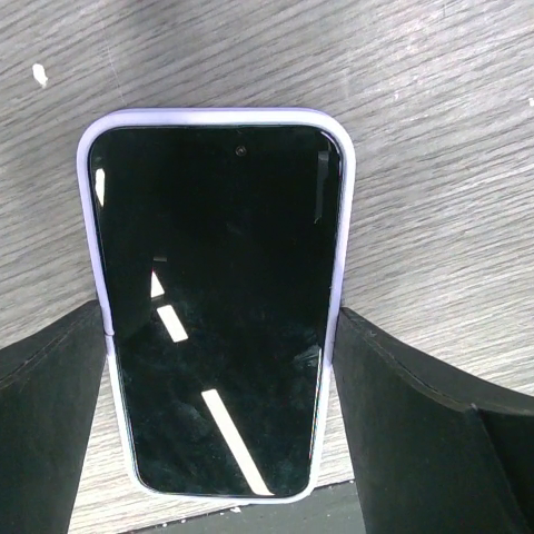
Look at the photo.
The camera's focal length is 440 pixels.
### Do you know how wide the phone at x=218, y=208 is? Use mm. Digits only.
76

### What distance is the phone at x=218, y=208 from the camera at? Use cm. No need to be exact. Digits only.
13

